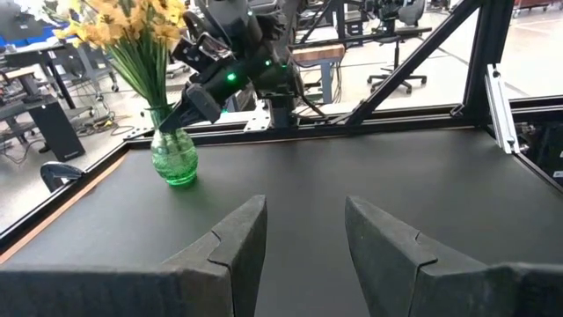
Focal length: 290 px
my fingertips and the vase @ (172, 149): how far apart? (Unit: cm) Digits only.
37.6

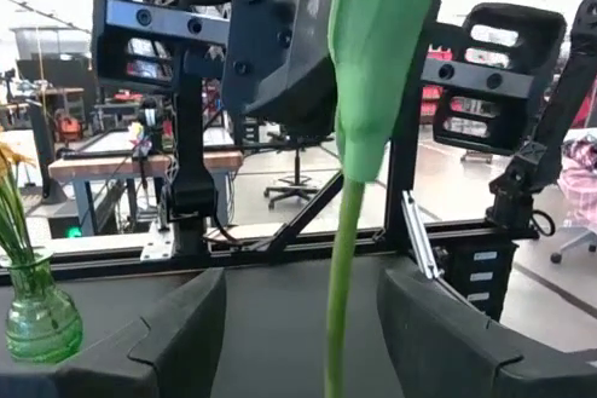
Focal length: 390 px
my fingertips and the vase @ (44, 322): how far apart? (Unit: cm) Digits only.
38.3

